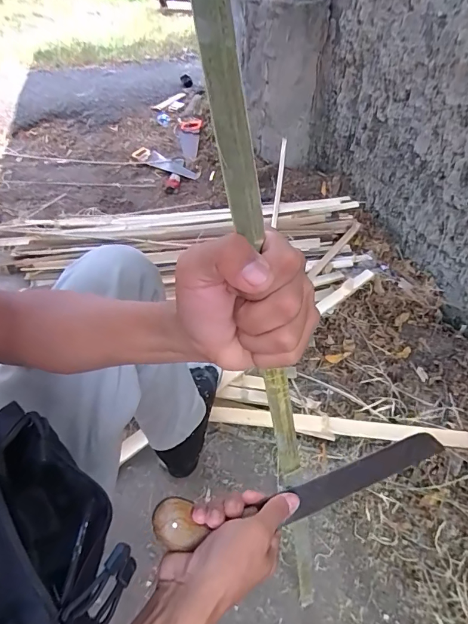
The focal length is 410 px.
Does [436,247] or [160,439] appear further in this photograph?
[436,247]

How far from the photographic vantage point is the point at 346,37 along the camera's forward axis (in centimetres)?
129.4

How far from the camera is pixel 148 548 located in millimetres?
706

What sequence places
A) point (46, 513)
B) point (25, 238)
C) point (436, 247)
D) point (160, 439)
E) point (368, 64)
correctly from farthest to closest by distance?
1. point (25, 238)
2. point (368, 64)
3. point (436, 247)
4. point (160, 439)
5. point (46, 513)

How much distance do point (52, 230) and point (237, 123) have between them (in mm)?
1397

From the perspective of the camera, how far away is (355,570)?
688 millimetres

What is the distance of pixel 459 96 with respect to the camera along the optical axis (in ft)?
3.052

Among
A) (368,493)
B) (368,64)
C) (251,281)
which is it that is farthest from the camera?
(368,64)

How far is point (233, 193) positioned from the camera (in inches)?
8.12

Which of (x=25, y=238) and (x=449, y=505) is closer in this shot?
(x=449, y=505)

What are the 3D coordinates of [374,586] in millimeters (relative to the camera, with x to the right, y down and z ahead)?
(231, 451, 664)

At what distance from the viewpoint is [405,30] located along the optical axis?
41.48 inches

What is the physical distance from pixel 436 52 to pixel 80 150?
165.7 cm

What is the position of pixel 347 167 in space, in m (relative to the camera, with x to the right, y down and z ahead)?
(0.400, -0.510, 1.433)

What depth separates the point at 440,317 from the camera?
1.079 m

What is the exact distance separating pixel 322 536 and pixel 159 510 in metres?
0.512

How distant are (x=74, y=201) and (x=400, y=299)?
1.318 metres

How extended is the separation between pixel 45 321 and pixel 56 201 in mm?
1466

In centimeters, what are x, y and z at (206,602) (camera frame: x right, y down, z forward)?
(-2.0, 21.4, 29.9)

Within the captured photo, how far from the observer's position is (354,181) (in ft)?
4.612

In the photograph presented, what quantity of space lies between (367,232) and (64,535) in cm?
119.9

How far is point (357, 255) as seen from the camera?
47.39 inches

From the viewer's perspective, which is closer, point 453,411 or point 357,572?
point 357,572
